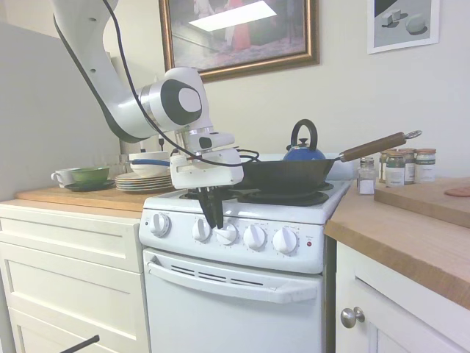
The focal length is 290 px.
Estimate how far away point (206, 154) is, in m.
0.59
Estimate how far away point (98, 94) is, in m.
0.53
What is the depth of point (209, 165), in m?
0.61
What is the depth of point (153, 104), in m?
0.51
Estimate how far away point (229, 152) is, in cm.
58.4
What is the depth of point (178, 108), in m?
0.52
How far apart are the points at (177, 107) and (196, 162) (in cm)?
15.6
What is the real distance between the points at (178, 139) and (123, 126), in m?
0.11
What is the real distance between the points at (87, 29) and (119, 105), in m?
0.13
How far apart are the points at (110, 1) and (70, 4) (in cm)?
5.4
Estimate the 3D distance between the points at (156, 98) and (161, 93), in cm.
1.4
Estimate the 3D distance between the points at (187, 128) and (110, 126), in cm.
14.7
